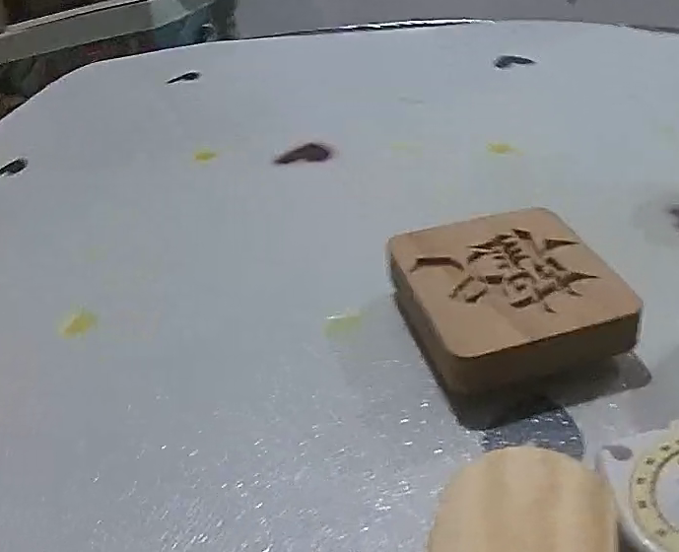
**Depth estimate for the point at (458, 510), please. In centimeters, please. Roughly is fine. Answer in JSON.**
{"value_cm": 15}

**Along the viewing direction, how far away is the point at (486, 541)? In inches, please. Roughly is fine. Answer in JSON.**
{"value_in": 6}

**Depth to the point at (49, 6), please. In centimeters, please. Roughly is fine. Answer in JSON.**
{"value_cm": 102}

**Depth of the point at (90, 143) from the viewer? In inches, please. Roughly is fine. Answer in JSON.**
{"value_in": 19}

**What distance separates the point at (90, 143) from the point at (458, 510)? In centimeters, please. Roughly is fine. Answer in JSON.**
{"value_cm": 40}

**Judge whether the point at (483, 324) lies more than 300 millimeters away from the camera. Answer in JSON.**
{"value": false}

